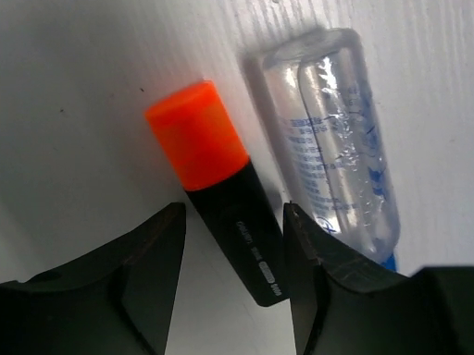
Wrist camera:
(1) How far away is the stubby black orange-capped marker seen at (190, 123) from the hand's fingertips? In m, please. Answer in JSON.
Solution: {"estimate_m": 0.045}
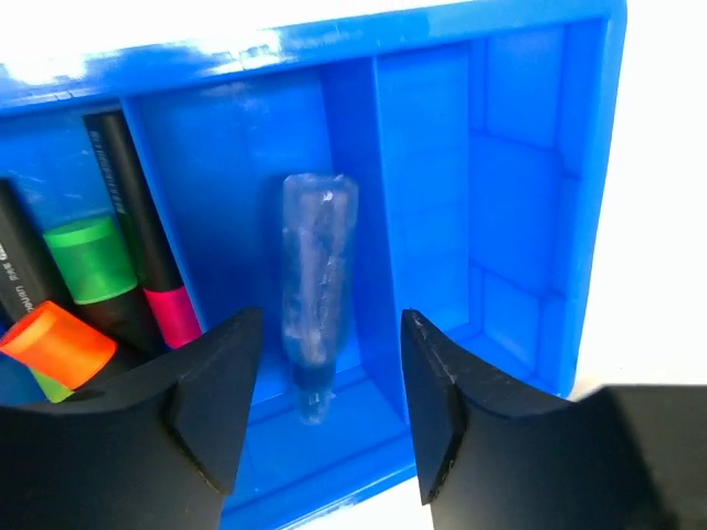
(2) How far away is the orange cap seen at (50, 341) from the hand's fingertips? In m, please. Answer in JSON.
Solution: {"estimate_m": 0.114}
